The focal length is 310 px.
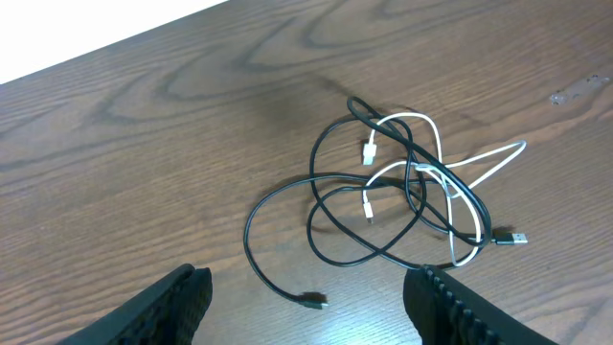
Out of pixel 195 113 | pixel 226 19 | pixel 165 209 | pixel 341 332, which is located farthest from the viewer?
pixel 226 19

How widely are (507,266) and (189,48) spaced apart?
1.588 ft

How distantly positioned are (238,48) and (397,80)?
8.56 inches

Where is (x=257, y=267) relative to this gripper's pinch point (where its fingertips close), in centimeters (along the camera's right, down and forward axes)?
(-5.8, 7.6, 26.3)

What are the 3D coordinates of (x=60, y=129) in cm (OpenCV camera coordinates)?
(-32.7, -5.6, 40.6)

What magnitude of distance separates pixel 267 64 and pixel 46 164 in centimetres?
31.4

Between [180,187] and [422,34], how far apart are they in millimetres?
374

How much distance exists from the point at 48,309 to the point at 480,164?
538 mm

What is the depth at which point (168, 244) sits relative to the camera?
0.369 meters

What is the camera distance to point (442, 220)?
35.8 cm

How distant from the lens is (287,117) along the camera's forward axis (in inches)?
15.68

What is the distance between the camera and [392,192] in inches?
14.68

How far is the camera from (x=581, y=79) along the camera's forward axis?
394mm

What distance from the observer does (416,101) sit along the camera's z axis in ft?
1.302

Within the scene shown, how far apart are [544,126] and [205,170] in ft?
1.394

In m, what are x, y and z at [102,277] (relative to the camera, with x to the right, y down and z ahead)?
(-0.243, 0.123, 0.363)

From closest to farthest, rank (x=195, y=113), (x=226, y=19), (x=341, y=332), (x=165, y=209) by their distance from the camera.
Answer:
(x=341, y=332) → (x=165, y=209) → (x=195, y=113) → (x=226, y=19)

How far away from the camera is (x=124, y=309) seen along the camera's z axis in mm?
66

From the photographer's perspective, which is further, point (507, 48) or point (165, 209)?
point (507, 48)

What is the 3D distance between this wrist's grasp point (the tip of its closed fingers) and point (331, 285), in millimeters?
275

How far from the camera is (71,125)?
0.407m

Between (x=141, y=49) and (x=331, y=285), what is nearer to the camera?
(x=331, y=285)

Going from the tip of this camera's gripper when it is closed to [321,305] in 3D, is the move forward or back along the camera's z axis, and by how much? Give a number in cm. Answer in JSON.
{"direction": "forward", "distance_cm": 25.0}

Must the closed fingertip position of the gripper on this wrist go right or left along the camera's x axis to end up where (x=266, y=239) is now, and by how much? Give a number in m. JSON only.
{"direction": "left", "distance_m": 0.048}

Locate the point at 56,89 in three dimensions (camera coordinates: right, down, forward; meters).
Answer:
(-0.343, -0.113, 0.419)

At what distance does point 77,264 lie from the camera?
0.368 m
